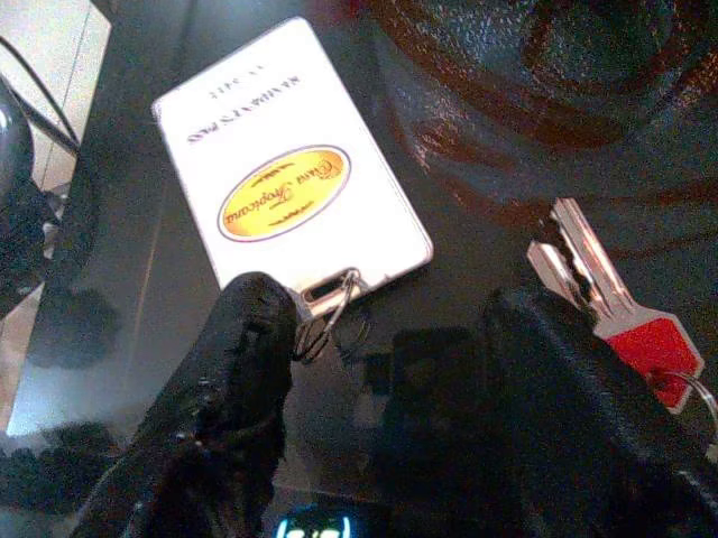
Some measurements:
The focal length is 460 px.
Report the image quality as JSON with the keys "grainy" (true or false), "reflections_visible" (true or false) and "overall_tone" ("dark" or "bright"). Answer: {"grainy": true, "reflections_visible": true, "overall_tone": "dark"}
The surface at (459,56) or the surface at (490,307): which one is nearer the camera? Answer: the surface at (490,307)
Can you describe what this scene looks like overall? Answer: A dark gripper reaches over a glossy black surface where a white card with a yellow oval logo lies upside down, with a thin metal ring through its slot. To the right is a silver key shape with a red head on another metal ring. A dark, shiny area with reddish-brown curves fills the upper right corner.
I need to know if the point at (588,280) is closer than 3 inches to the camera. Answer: no
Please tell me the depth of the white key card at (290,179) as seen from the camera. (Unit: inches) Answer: 5.2 inches
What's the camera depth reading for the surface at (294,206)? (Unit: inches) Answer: 5.0 inches
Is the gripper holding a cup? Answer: No, there's no cup in it.
